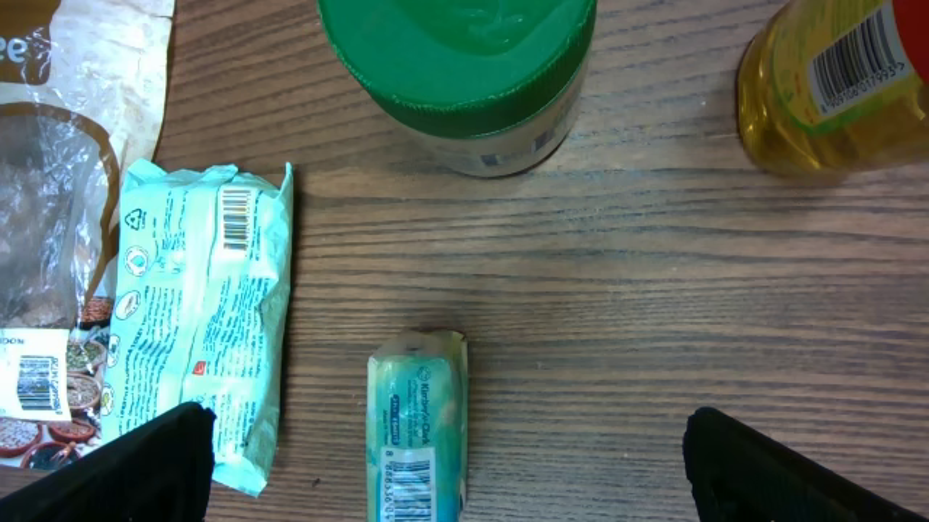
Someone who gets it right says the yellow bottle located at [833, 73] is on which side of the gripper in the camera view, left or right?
right
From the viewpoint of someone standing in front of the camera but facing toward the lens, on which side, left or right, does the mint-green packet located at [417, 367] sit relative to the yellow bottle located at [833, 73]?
right
